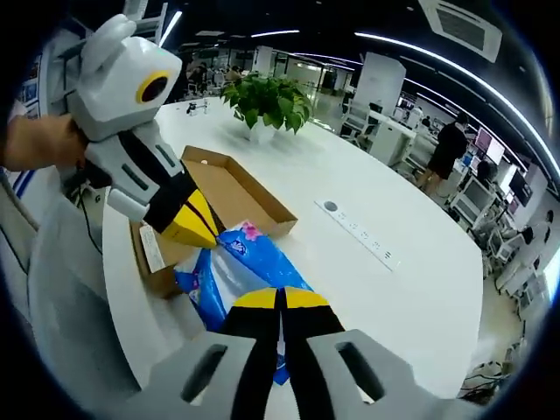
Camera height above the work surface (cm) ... 31.9
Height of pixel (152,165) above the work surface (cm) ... 24.6
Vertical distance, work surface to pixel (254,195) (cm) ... 2.2
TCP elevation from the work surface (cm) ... 19.6
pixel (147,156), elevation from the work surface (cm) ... 25.3
